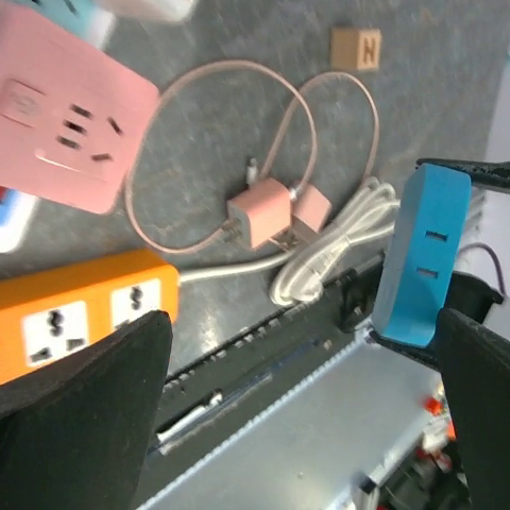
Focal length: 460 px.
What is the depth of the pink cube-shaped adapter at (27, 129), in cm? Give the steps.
Real size ≈ 5.7 cm
Endpoints: (6, 186), (65, 31)
Size in pixels = √((65 - 6)² + (186 - 31)²) = 166 px
Depth = focal length · real size / size in pixels = 460 · 5.7 / 166 = 15.8 cm
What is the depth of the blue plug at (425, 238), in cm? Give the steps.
Real size ≈ 6.1 cm
Endpoints: (399, 342), (443, 168)
Size in pixels = √((443 - 399)² + (342 - 168)²) = 179 px
Depth = focal length · real size / size in pixels = 460 · 6.1 / 179 = 15.7 cm
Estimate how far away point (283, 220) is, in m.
0.371
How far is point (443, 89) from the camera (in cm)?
56.0
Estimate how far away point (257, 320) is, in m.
0.446
